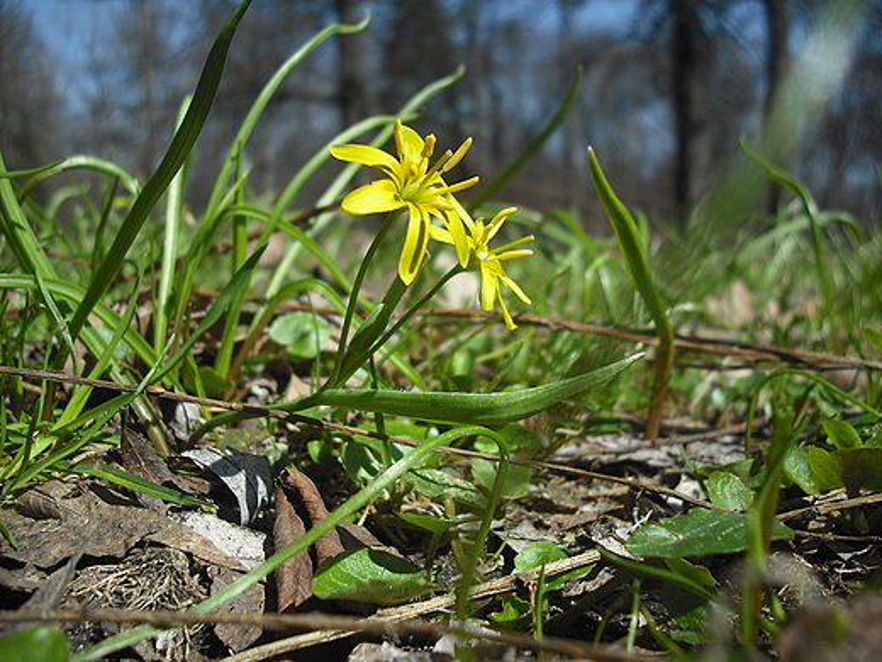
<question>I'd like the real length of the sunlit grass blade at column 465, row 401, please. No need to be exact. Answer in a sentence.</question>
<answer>I'd say 7 cm.</answer>
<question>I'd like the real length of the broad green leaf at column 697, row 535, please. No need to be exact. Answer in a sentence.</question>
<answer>I'd say 3 cm.</answer>
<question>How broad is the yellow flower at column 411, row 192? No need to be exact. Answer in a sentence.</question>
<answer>My estimate is 3 cm.</answer>
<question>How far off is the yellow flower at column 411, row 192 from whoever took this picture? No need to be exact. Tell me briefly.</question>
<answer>16 cm from the camera.</answer>
